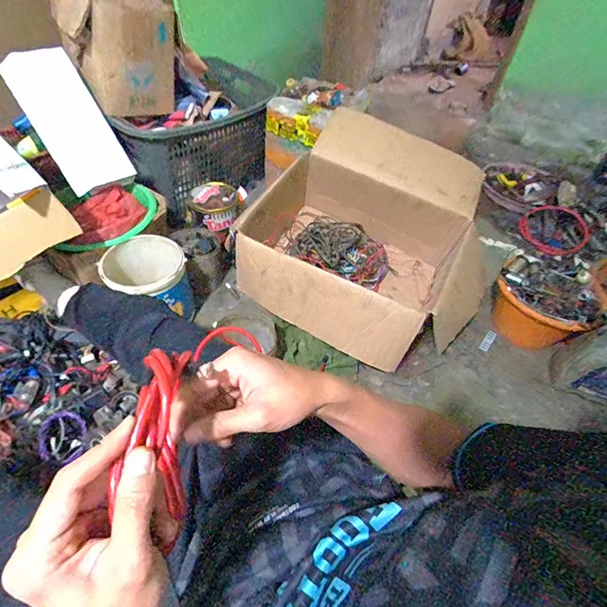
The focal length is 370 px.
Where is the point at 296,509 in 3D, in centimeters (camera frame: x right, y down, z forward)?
(-0.7, 21.5, 38.8)

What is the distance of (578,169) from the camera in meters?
1.50

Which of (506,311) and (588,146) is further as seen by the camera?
(588,146)

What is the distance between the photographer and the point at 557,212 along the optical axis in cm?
123.2

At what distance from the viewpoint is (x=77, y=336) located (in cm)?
88.2

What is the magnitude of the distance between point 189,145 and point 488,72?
2.12 m

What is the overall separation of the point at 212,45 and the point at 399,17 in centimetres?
139.8

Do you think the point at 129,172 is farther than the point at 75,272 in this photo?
Yes

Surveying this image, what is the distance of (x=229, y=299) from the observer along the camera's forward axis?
105.5 centimetres

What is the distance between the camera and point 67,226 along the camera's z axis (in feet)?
2.47

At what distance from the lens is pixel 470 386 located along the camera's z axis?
2.993ft

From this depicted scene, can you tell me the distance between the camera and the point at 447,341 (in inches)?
36.79

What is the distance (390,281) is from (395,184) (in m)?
0.27

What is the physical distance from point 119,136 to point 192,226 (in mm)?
295

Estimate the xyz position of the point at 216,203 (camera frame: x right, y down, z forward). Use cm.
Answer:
(-26.0, -29.8, 111.0)

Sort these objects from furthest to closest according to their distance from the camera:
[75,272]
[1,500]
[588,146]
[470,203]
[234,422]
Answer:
[588,146] → [470,203] → [75,272] → [1,500] → [234,422]

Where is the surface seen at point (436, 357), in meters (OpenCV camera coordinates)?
(0.329, 0.133, 0.923)

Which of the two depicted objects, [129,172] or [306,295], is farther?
[129,172]

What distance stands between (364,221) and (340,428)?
0.82 m

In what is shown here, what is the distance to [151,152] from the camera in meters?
1.04

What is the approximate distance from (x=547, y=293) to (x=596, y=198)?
0.68 meters

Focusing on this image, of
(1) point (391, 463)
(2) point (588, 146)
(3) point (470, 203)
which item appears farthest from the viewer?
(2) point (588, 146)

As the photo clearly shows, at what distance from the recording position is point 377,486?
43.8 centimetres
